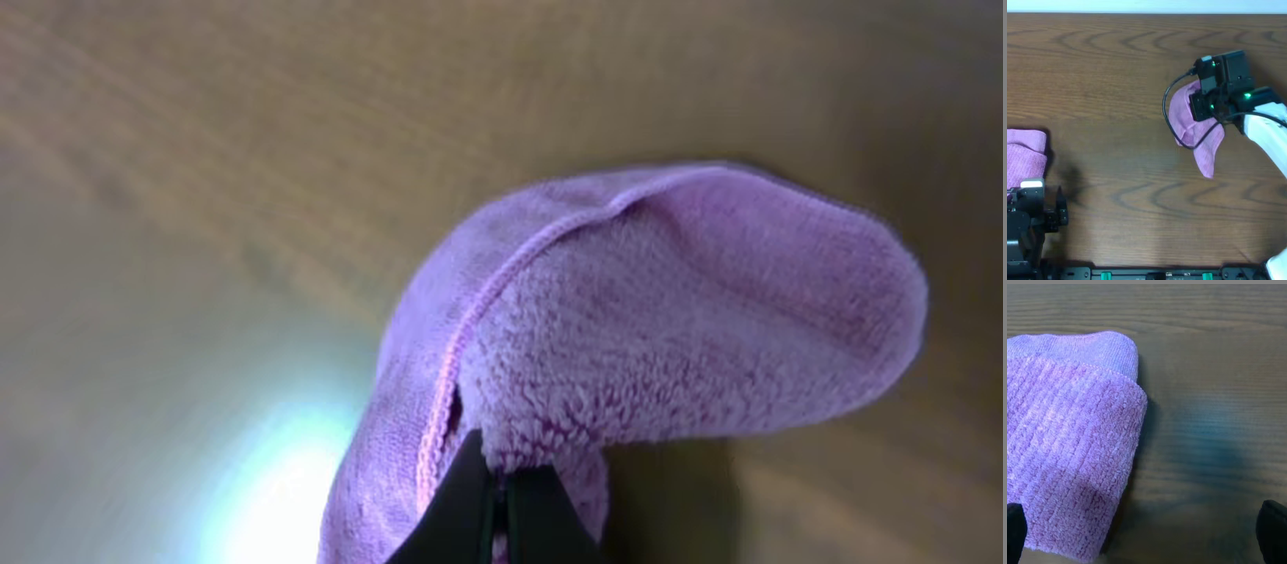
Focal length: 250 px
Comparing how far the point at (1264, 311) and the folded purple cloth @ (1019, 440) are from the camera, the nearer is the folded purple cloth @ (1019, 440).
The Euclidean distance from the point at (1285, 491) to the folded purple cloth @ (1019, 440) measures 0.19 meters.
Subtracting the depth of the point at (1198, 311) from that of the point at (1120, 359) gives -0.11 meters.
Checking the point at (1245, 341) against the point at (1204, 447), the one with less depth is the point at (1204, 447).
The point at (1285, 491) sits 0.18 meters from the camera.
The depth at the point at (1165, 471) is 0.20 meters.
